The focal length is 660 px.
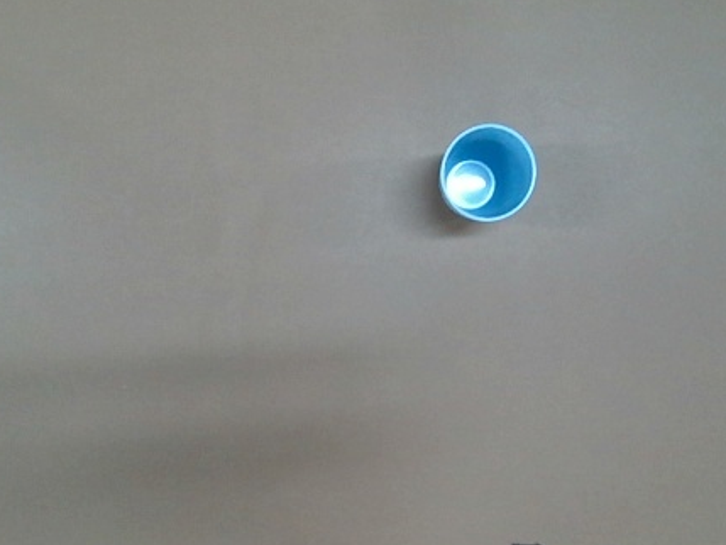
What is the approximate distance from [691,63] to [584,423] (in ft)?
1.203

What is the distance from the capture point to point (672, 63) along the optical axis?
642mm

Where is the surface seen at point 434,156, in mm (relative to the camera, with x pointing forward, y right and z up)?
(653, 70, 113)

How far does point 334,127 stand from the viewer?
655mm

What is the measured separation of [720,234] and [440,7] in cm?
35.2

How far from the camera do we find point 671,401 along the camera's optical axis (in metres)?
0.655

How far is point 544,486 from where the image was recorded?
66.2cm

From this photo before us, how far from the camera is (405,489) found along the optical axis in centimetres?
66.7

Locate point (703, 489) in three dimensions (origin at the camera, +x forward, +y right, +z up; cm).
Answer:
(65.7, 35.1, -22.4)

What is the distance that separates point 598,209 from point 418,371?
239 mm

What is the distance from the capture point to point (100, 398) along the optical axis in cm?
67.4

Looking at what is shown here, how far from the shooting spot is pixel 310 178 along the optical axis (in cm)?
65.8

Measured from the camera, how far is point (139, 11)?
0.657 metres

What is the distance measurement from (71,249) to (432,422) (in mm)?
408

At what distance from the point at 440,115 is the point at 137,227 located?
12.68 inches

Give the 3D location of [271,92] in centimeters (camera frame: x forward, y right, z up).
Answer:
(65.6, -9.0, 17.6)

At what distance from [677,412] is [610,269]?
162 mm

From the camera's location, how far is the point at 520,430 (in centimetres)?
66.1
